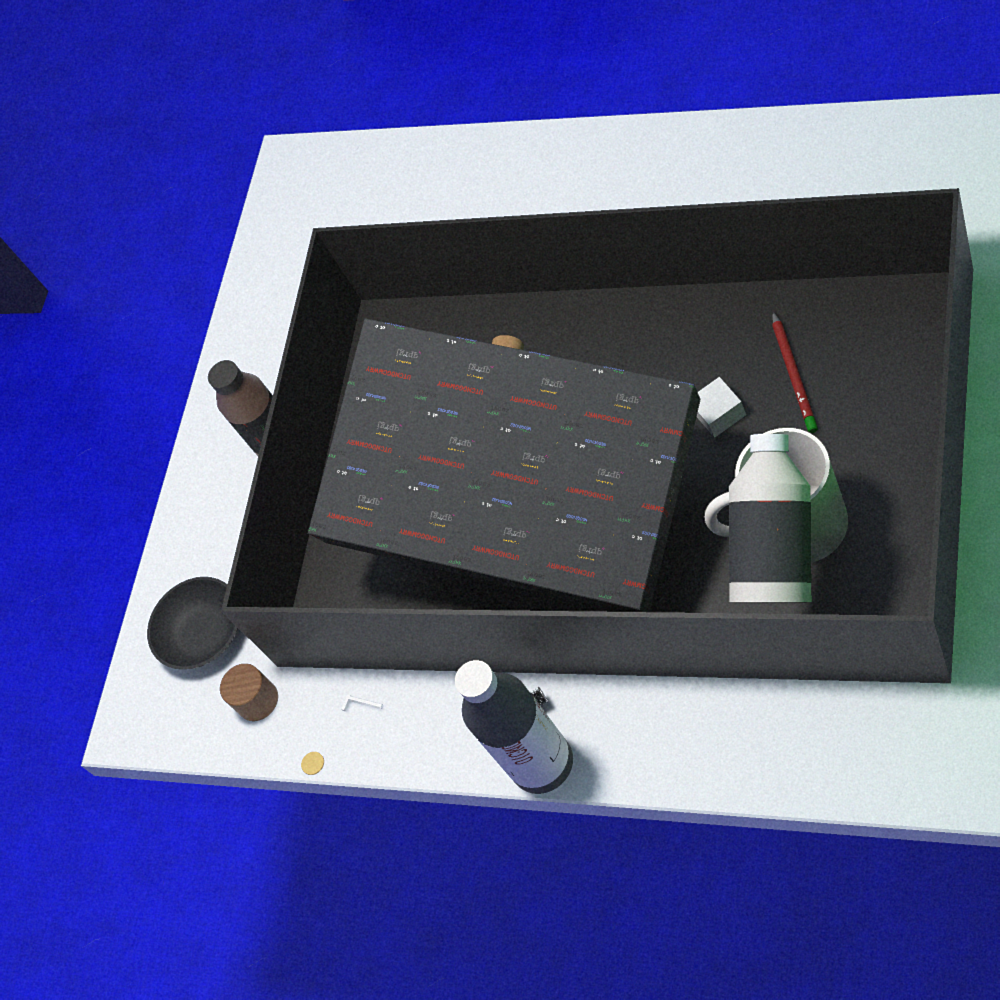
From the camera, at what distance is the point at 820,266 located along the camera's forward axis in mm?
1738

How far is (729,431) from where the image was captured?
170.7 centimetres

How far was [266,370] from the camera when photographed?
191.0 centimetres

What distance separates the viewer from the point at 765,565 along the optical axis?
58.24 inches

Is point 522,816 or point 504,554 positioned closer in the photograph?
point 504,554

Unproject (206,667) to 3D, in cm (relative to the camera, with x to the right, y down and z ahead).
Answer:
(-27.0, 15.4, 176.4)

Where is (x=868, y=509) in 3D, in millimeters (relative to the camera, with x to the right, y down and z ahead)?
(313, 8, 1628)

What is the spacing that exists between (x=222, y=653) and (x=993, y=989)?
886 mm

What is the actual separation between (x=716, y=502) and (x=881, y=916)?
2.310 ft

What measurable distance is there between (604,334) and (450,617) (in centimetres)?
36.5

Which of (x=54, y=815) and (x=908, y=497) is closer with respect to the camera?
(x=908, y=497)

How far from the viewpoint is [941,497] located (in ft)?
4.876

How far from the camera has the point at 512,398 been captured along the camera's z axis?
1.619 meters

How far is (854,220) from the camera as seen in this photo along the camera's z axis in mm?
1668

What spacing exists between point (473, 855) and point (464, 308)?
71.7 cm

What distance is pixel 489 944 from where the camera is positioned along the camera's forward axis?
2194 mm
